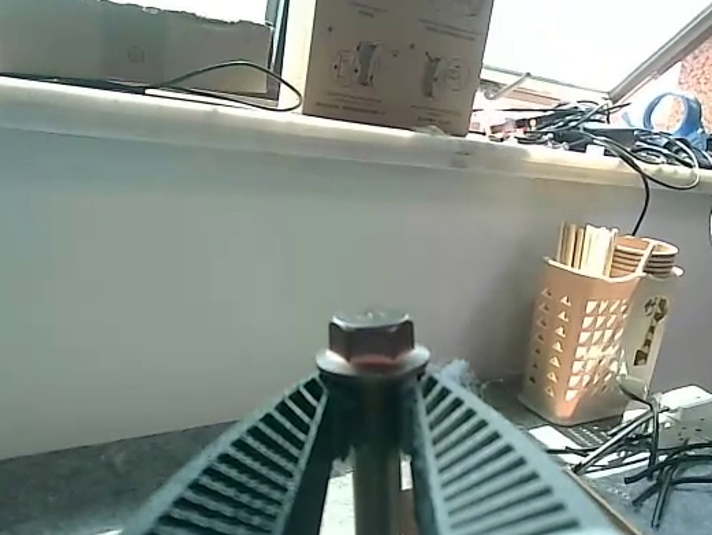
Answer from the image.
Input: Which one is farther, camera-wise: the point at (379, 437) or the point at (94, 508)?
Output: My answer is the point at (94, 508).
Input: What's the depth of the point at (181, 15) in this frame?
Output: About 44.3 cm.
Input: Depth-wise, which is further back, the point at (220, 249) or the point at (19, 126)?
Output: It's the point at (220, 249).
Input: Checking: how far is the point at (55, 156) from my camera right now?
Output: Maybe 43.1 cm.
